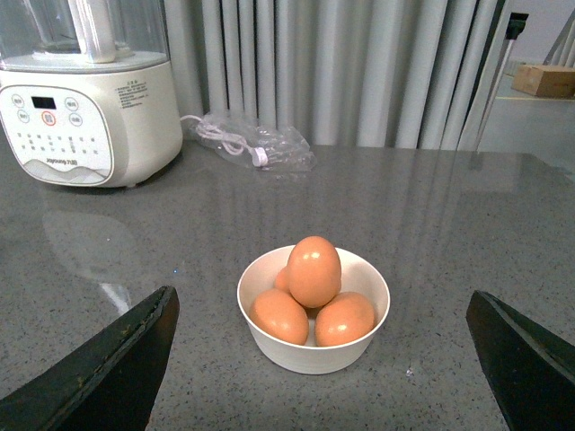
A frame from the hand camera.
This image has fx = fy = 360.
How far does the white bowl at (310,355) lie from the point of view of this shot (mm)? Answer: 242 millimeters from the camera.
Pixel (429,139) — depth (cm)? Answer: It's about 71.1 centimeters away.
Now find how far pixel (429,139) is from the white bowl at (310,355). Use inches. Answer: Best guess: 23.5 inches.
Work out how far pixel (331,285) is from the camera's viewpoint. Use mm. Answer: Depth: 272 millimeters.
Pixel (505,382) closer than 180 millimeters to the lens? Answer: yes
